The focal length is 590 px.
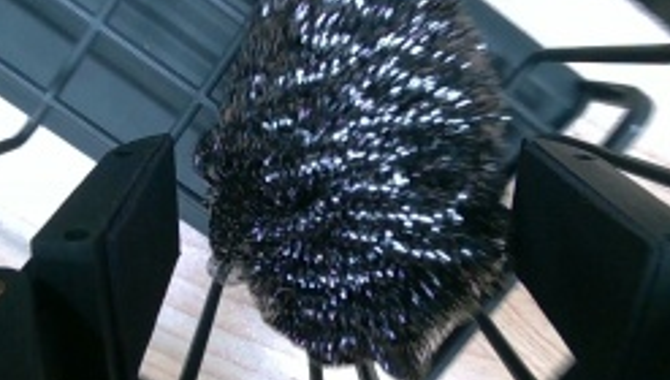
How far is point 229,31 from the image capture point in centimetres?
15.2

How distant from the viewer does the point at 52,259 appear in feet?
0.222

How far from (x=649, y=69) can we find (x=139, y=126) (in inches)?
5.93

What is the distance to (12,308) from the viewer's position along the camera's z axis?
0.063 meters

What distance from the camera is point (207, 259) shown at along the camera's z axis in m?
0.184

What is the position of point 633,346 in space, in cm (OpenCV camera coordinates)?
(3.7, 1.9, 7.6)

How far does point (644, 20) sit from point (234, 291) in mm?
149

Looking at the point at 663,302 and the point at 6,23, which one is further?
the point at 6,23

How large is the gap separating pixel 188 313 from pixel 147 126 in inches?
2.57

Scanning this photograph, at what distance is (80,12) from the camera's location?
142mm

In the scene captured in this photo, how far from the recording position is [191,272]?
186 mm

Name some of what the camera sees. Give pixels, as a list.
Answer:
- steel scourer (359, 164)

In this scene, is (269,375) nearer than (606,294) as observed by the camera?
No

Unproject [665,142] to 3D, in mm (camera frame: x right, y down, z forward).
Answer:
(101, -15, 187)

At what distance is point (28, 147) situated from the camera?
0.173 m

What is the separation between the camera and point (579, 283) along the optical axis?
0.086m

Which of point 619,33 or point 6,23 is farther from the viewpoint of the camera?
point 619,33

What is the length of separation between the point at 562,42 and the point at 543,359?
102 mm
